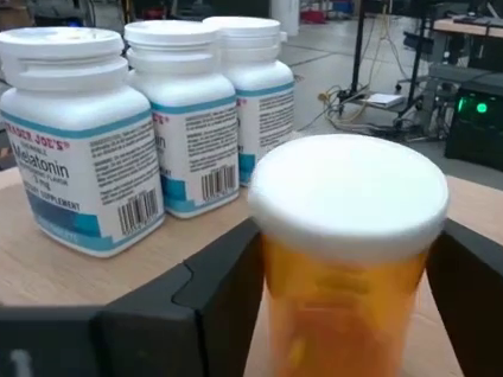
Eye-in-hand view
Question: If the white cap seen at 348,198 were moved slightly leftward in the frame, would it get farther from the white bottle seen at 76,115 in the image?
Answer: No

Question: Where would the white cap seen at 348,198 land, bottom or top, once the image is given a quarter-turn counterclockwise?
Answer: Top

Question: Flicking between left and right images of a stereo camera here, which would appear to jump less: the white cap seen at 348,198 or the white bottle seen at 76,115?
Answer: The white bottle

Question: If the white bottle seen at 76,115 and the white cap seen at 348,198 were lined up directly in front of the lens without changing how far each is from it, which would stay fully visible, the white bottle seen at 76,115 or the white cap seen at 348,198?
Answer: The white cap

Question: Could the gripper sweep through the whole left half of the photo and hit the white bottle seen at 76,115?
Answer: Yes

